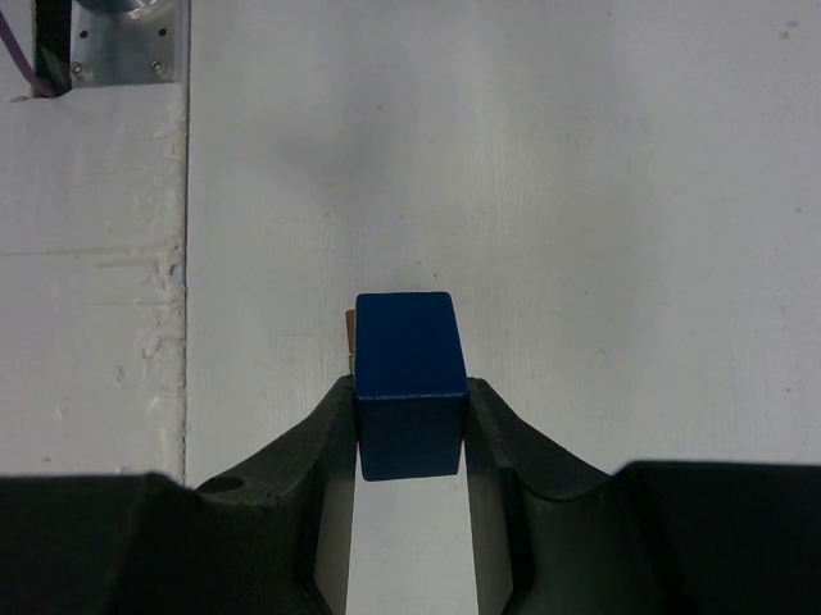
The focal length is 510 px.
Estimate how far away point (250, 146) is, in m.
0.383
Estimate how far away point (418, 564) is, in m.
0.363
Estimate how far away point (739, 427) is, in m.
0.365
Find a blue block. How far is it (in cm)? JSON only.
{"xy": [408, 378], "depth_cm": 13.2}
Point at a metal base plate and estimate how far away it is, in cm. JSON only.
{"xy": [122, 39], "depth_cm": 37.8}
